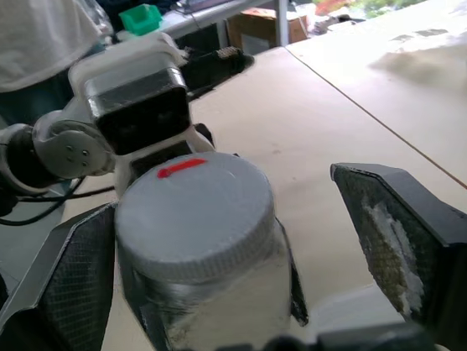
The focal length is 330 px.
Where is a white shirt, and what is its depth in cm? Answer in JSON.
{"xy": [17, 32], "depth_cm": 92.7}
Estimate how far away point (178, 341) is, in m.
0.10
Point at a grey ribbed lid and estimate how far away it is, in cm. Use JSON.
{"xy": [195, 225], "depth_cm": 8.7}
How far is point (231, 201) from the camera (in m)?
0.09
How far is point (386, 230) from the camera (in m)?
0.07
